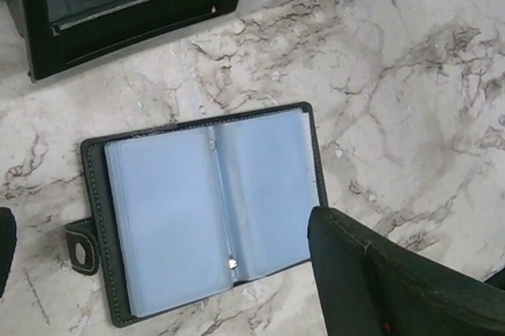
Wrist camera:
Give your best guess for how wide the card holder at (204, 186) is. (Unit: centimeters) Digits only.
10.1

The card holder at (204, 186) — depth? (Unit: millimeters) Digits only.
291

